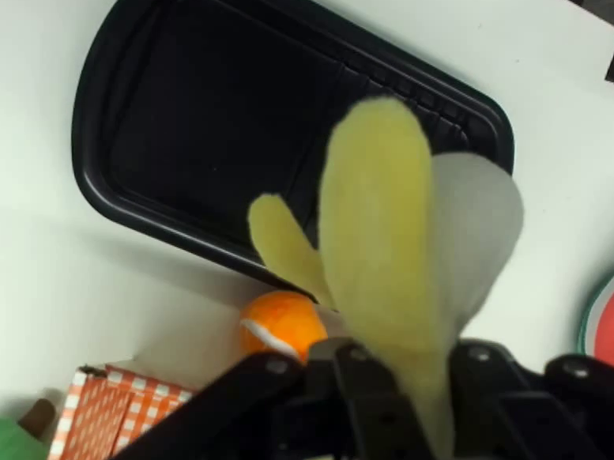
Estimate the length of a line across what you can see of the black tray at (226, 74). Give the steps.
Actual size ≈ 15.2 cm
Edges: (219, 262), (347, 21)
Size in pixels = √((347 - 219)² + (262 - 21)²) = 273 px
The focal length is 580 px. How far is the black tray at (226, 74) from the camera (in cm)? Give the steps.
Distance from the camera = focal length × actual size / size in pixels = 580 × 15.2 / 273 = 32.3 cm
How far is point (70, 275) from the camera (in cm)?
33.9
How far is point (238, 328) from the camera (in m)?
0.37
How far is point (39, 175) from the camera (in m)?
0.33
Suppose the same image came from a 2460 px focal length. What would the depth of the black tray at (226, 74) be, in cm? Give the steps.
Distance from the camera = focal length × actual size / size in pixels = 2460 × 15.2 / 273 = 137.0 cm
